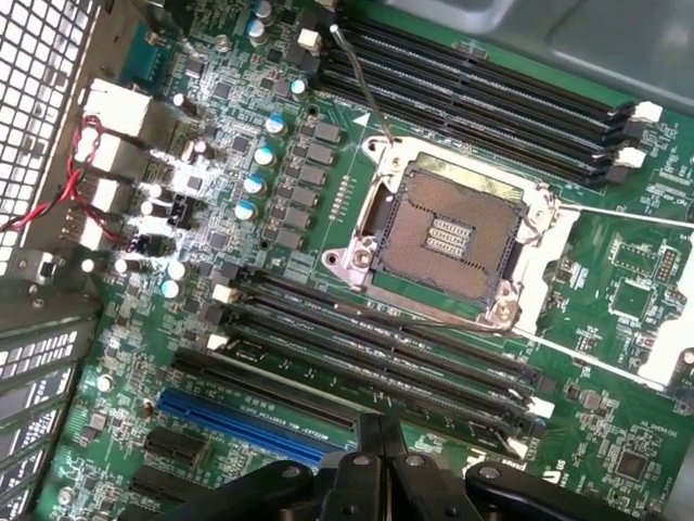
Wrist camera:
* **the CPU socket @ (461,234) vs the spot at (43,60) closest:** The spot at (43,60).
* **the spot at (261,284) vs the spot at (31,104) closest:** The spot at (31,104).
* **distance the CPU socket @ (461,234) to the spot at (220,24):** 15.1cm.
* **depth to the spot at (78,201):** 18.7cm.
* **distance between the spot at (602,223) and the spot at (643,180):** 2.7cm.
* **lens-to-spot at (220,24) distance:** 19.9cm.
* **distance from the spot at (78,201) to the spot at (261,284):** 8.8cm.
